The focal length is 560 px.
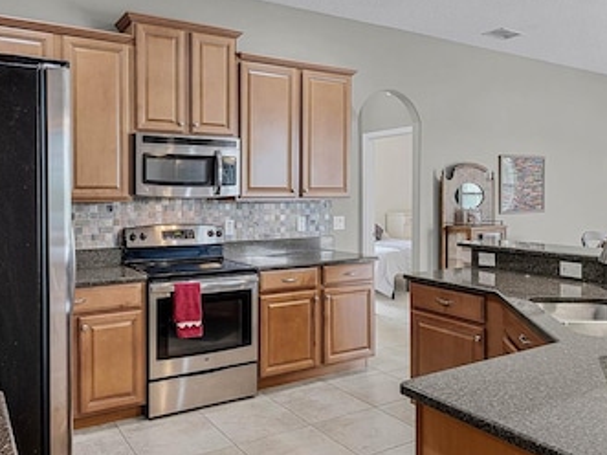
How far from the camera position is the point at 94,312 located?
10.4 ft

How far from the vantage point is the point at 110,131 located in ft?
11.4

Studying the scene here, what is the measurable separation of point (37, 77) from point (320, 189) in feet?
9.65

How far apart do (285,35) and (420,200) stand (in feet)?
7.19

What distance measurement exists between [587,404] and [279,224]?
133 inches

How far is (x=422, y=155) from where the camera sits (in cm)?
554

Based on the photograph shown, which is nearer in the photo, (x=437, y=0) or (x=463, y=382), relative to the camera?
(x=463, y=382)

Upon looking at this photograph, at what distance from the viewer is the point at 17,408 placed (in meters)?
1.51

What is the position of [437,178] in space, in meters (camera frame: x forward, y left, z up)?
(5.66, -1.36, 0.50)

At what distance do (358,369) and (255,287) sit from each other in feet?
3.91

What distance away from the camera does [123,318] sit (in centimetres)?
327

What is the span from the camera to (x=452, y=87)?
5.68 metres

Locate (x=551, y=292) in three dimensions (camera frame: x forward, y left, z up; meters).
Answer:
(2.66, -1.18, -0.31)

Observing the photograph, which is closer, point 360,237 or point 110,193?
point 110,193

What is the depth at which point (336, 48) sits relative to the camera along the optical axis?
4.85m

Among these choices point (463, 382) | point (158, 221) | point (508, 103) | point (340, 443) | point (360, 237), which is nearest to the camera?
point (463, 382)

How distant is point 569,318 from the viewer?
250 centimetres

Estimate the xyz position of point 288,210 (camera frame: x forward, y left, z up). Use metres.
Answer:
(4.53, 0.12, 0.15)

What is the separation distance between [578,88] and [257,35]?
177 inches

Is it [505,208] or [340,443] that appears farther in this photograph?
[505,208]

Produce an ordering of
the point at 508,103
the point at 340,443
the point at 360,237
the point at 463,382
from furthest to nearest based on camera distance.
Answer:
the point at 508,103, the point at 360,237, the point at 340,443, the point at 463,382

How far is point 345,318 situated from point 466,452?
288 cm

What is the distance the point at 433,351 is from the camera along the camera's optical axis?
2.98 m
